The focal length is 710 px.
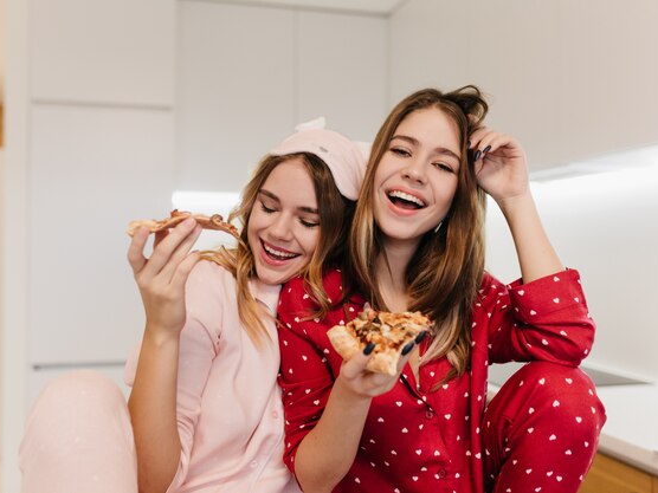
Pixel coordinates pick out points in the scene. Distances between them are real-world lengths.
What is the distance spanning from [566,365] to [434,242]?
36 cm

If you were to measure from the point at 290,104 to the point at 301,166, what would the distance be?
1814mm

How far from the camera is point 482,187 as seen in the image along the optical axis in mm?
1373

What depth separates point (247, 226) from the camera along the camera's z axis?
1412 millimetres

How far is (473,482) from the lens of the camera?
1223 millimetres

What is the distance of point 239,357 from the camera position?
128 cm

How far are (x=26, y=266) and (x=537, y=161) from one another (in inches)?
74.1

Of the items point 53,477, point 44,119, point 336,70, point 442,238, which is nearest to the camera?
point 53,477

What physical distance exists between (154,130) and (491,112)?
4.28 ft

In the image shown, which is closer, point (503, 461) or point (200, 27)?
point (503, 461)

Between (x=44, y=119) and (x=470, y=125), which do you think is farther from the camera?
(x=44, y=119)

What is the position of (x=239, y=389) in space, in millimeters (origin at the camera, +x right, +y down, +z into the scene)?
(-161, 258, 1268)

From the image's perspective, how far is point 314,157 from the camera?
4.45ft

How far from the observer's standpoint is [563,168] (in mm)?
2026

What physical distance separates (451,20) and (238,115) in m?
0.98

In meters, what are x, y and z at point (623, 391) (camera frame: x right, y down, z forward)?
(0.76, 0.38, 1.85)

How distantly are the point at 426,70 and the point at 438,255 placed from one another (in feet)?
5.26

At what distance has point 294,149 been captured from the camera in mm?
1383

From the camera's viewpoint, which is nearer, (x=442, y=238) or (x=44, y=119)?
(x=442, y=238)

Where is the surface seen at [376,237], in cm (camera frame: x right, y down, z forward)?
(9, -2, 137)

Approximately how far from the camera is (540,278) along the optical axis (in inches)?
49.1

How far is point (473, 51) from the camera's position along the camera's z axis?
2.42m

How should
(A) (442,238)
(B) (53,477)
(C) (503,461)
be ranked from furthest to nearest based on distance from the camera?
(A) (442,238) → (C) (503,461) → (B) (53,477)
